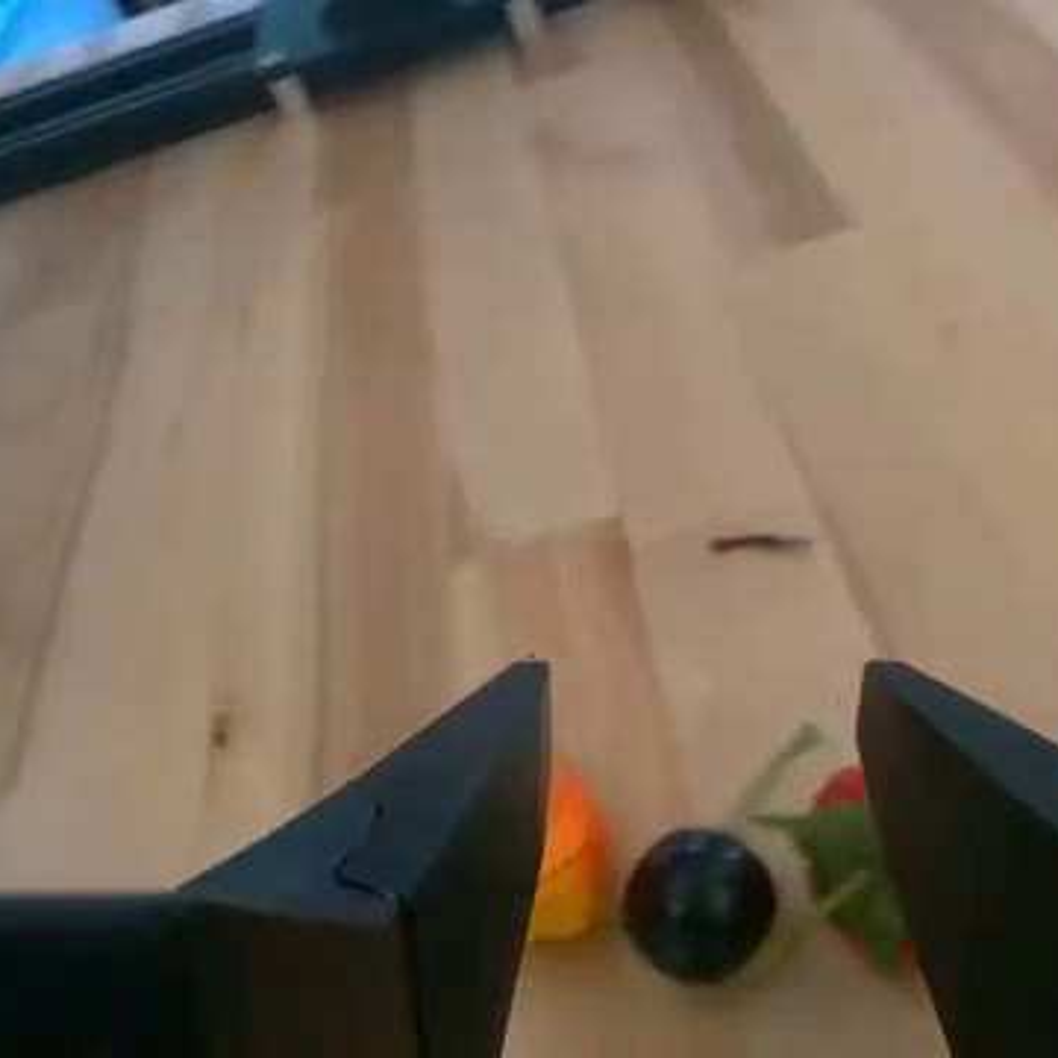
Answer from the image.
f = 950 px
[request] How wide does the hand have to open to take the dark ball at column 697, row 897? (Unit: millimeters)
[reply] The real-world width of the dark ball at column 697, row 897 is close to 23 millimeters.
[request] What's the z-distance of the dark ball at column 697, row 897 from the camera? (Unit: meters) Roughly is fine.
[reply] The depth of the dark ball at column 697, row 897 is 0.15 meters.
